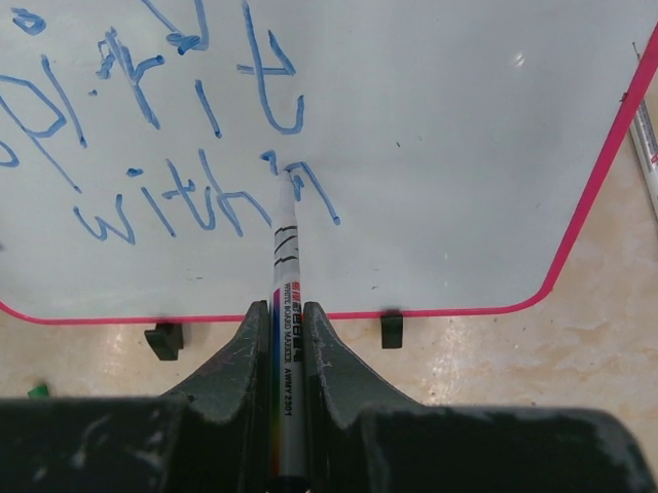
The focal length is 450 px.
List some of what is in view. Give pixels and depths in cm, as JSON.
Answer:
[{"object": "big shiny white whiteboard", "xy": [453, 144], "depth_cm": 17.6}, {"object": "thin white marker pen", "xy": [285, 252], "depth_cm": 15.3}]

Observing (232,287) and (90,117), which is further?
(232,287)

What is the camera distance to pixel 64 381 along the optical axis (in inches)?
12.70

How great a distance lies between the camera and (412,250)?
0.23 meters

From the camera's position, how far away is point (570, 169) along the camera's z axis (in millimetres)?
184

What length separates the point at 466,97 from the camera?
0.16 metres

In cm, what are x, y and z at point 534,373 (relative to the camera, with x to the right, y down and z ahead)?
(13.6, 8.4, 30.1)

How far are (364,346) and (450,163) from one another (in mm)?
163

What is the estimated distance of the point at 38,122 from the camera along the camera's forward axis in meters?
0.17

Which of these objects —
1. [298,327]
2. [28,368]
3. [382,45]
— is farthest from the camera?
[28,368]

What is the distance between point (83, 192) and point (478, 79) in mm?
175

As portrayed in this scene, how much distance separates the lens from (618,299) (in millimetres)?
295

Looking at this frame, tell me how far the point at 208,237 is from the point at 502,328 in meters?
0.20

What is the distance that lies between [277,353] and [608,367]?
0.28m

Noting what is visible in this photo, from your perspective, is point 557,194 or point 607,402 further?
point 607,402

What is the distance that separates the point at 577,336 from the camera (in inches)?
11.72

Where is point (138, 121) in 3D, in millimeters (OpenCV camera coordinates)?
(-75, -49, 170)

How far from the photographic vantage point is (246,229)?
0.22 m
